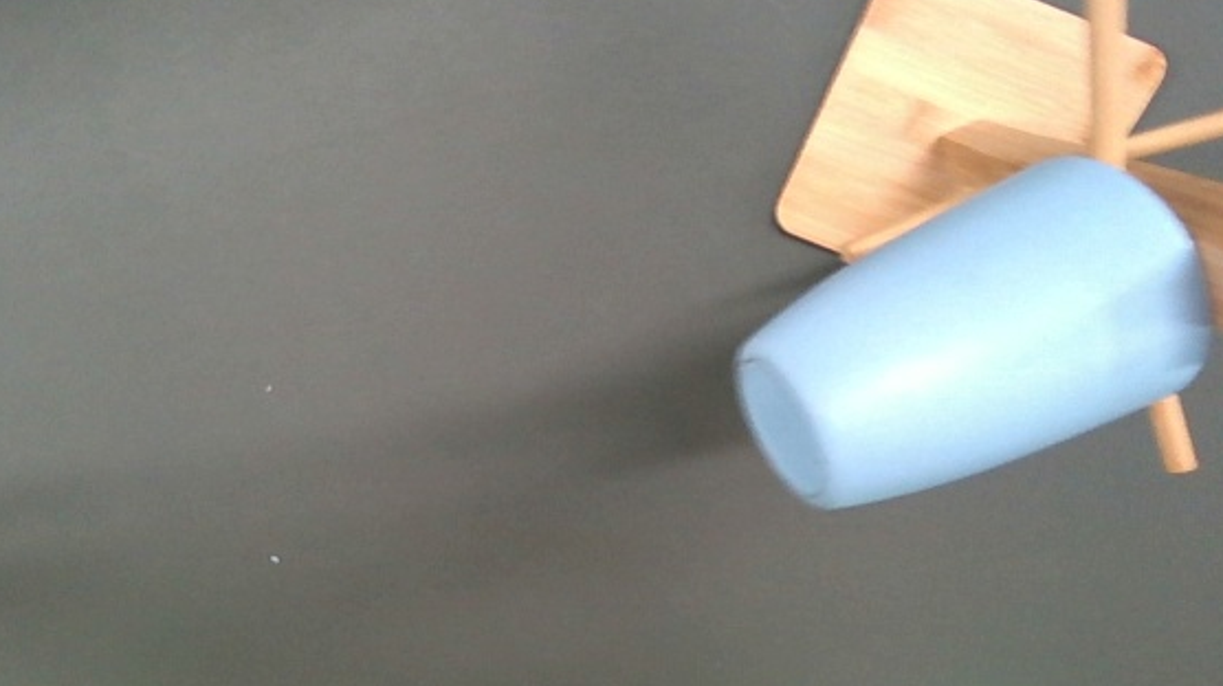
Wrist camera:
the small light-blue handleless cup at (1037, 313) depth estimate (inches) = 8.4
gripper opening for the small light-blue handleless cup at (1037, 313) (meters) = 0.069
